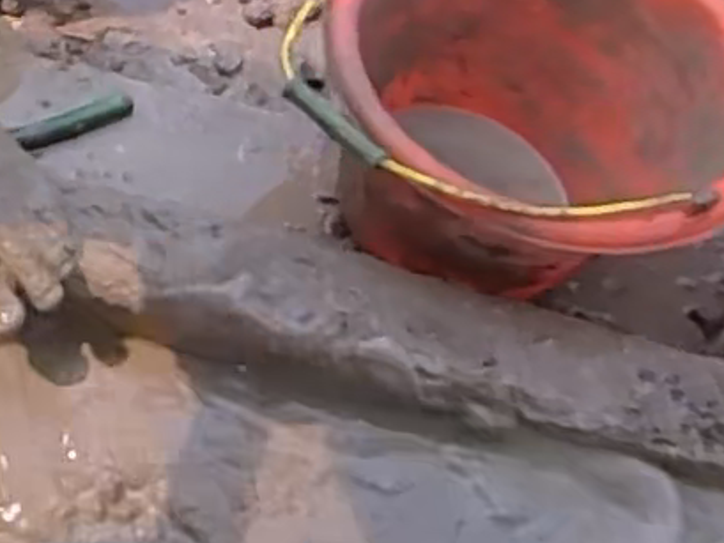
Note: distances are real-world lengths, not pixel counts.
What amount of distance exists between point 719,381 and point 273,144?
14.01 inches

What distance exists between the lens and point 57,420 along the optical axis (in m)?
0.679

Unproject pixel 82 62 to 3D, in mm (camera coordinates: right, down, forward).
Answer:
(-238, -177, 915)

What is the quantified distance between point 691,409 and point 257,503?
262 mm

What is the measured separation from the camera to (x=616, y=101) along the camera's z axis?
879mm

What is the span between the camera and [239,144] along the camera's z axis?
2.915 ft

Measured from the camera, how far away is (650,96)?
858 mm

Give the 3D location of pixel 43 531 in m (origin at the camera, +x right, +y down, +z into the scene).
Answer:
(-0.186, 0.152, 0.645)

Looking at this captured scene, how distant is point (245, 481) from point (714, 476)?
27.2 cm

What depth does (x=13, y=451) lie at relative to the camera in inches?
26.00

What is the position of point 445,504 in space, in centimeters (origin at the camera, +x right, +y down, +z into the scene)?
(4.1, 13.5, 71.1)

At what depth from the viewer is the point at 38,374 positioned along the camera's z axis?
2.264 ft

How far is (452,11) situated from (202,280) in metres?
0.326

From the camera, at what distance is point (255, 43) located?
38.53 inches

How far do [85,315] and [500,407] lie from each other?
25.4cm

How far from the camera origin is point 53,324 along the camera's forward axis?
0.691m

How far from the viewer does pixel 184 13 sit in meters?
0.979
